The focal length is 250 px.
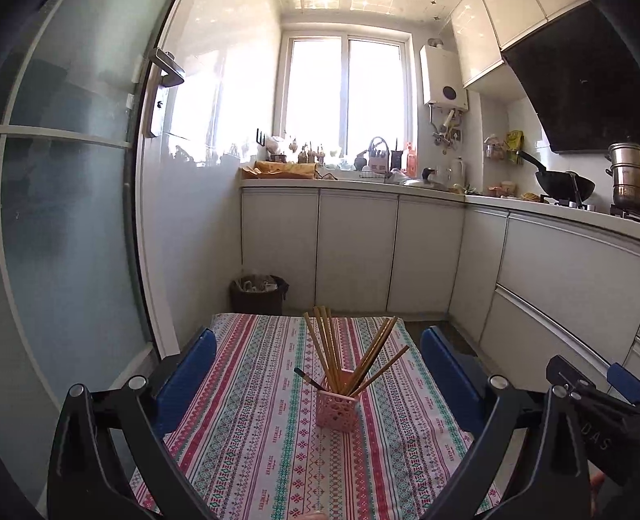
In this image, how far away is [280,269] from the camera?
4.169 ft

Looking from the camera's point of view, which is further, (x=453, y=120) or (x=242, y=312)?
(x=453, y=120)

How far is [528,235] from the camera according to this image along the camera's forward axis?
0.683m

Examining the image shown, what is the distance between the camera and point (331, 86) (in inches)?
63.08

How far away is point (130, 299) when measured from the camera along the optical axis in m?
0.333

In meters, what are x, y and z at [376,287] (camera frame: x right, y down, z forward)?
(0.296, 0.145, 1.291)

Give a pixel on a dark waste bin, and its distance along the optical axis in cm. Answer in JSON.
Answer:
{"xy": [258, 294], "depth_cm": 103.0}

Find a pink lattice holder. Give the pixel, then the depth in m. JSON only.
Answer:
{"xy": [338, 409], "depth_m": 0.363}

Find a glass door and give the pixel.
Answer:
(67, 221)

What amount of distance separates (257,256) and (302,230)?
0.874 ft

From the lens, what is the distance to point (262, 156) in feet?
4.951

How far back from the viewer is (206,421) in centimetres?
35.8

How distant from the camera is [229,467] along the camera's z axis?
0.903ft

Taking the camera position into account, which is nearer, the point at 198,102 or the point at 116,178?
the point at 116,178

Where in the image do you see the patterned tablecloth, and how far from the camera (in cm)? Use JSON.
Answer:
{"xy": [255, 441], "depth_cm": 33.7}

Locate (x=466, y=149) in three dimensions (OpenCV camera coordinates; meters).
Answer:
(1.056, -0.797, 1.462)

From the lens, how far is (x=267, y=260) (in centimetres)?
125.8

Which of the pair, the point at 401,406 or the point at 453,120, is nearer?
the point at 401,406

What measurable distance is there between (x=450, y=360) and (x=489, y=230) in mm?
1142

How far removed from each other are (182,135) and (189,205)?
0.729 ft

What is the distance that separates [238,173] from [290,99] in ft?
3.247
